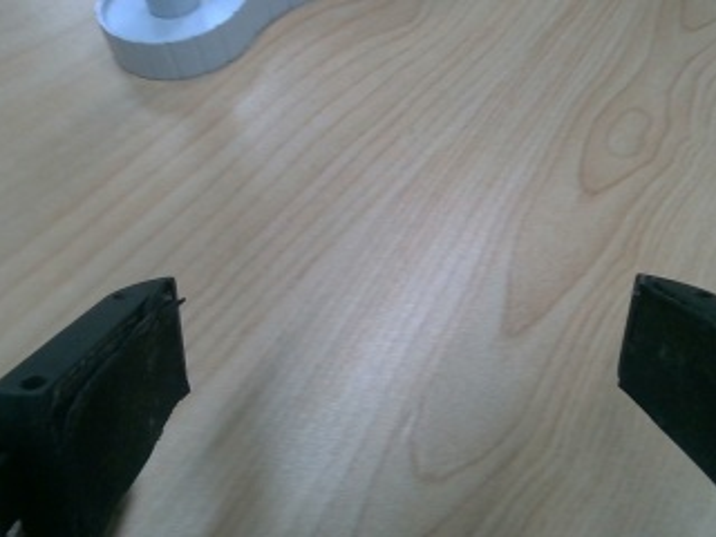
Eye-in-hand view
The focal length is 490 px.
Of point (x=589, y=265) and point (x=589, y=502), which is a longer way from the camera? point (x=589, y=265)
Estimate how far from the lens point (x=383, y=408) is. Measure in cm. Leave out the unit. 11.8
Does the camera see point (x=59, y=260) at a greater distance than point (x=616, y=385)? Yes
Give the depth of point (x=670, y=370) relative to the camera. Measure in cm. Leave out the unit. 7.9
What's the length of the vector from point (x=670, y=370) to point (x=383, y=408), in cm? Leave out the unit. 6.2
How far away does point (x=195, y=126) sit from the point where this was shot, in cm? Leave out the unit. 16.8
